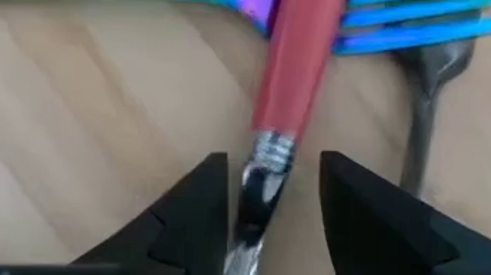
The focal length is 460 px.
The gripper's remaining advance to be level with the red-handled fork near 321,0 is 1.9 centimetres.
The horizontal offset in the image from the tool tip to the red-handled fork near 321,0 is 1.1 centimetres to the right.
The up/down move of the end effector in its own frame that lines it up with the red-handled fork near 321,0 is 3.6 centimetres up.
